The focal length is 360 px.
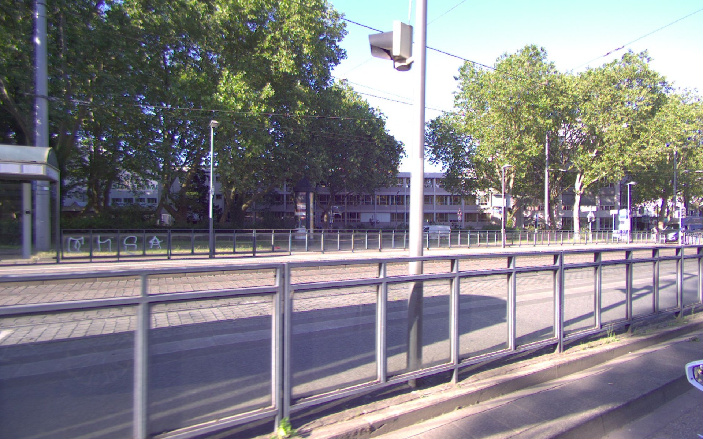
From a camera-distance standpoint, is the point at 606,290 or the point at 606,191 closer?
the point at 606,290

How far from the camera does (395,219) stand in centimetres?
6679

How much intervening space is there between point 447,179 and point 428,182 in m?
23.4

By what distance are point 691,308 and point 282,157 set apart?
22.3m

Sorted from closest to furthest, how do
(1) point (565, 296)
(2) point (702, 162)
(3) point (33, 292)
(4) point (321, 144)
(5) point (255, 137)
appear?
(1) point (565, 296) < (3) point (33, 292) < (5) point (255, 137) < (4) point (321, 144) < (2) point (702, 162)

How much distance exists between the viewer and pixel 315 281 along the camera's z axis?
9.03 meters

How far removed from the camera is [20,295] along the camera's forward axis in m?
7.07

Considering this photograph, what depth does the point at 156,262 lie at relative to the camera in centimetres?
969

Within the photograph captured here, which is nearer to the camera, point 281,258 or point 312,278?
point 312,278

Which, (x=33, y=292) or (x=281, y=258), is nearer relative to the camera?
(x=33, y=292)

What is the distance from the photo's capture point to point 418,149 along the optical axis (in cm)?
279

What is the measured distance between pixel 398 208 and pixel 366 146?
124 feet

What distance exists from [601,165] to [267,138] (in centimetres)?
3790

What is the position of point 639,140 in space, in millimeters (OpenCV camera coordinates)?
(29199, -8035, 36922)

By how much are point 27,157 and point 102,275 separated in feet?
11.3

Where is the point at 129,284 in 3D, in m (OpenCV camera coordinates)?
(-5.12, 1.37, 8.20)

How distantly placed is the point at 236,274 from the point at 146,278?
2.19 m

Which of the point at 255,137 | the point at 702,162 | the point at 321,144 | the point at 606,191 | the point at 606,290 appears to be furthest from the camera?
the point at 606,191

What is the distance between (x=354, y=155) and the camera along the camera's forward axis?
32.2 metres

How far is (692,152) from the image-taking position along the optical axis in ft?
165

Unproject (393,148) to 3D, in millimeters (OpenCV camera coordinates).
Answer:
(3406, -6162, 31384)

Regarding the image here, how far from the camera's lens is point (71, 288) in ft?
25.6

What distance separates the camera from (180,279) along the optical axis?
9.17 metres
